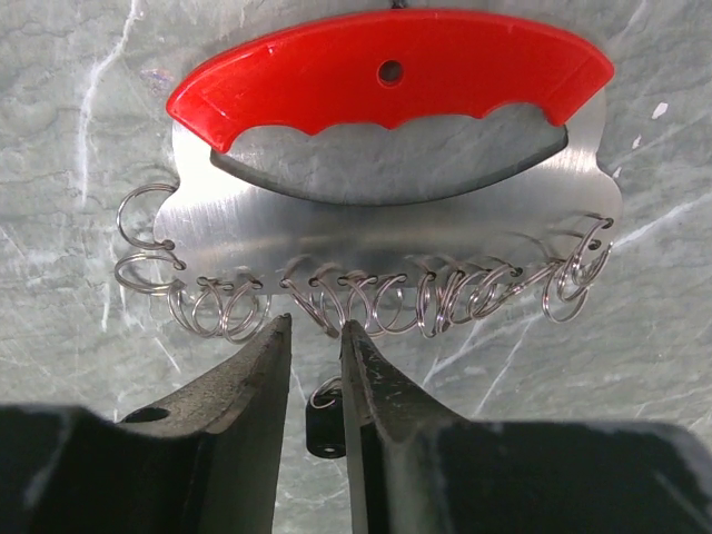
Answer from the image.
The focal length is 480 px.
[request] Where along the depth axis is the surface at <336, 117>, counting from the camera? Tell me briefly.
[reply] Roughly 13 centimeters from the viewpoint.
[request] Under 7 centimeters from the camera, the surface at <702, 149>?
[reply] No.
[request] Does the camera see the surface at <621, 273> from a shorter distance than the surface at <356, 172>?
[reply] No.
[request] does the surface at <649, 398> sit closer to the lens than the surface at <95, 219> does
[reply] No.
[request] Could you estimate how far the surface at <3, 223> is from the camera? Tell me briefly.
[reply] Its depth is about 15 centimeters.
[request] Distance of the surface at <649, 398> relative to the surface at <356, 172>? Tell me briefly.
[reply] It's about 17 centimeters.
